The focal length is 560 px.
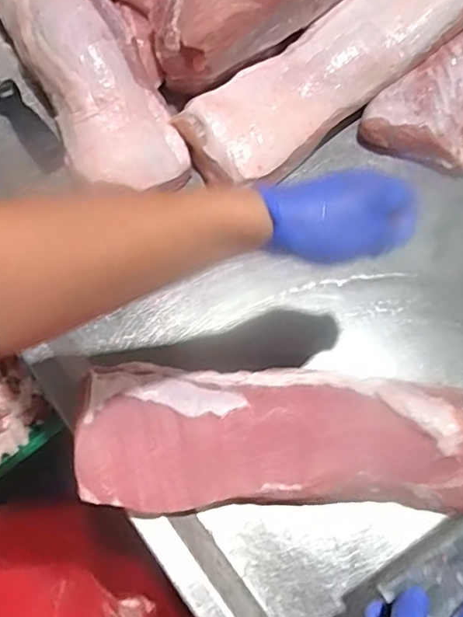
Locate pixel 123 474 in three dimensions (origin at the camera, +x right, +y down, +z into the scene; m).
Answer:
(-0.094, 0.145, 0.500)

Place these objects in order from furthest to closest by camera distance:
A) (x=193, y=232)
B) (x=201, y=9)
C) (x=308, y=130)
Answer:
(x=308, y=130) → (x=201, y=9) → (x=193, y=232)

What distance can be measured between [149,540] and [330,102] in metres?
0.516

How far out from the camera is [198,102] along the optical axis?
643 mm

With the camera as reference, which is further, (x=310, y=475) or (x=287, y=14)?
(x=287, y=14)

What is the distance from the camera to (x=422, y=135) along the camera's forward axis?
65.3cm

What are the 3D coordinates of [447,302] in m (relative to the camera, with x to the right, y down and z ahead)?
(0.240, -0.007, 0.619)

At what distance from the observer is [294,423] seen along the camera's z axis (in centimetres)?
52.4

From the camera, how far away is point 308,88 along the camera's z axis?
0.654 metres

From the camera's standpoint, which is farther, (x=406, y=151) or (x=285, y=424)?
(x=406, y=151)

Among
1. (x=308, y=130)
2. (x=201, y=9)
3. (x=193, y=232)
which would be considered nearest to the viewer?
(x=193, y=232)

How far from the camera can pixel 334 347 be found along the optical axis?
0.604 metres

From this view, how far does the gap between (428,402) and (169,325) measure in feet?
0.904

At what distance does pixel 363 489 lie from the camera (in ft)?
1.719

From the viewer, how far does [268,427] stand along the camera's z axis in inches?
20.52

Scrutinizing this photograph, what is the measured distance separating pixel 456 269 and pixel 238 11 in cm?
37.3

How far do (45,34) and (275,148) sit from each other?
0.301 metres

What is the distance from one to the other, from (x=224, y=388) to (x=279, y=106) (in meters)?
0.337

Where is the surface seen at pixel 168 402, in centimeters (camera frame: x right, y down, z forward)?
(-5.8, 8.7, 52.6)

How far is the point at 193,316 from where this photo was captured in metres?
0.617

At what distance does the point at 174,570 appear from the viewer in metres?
0.516

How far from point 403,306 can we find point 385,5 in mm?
366

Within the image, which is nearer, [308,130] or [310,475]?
[310,475]
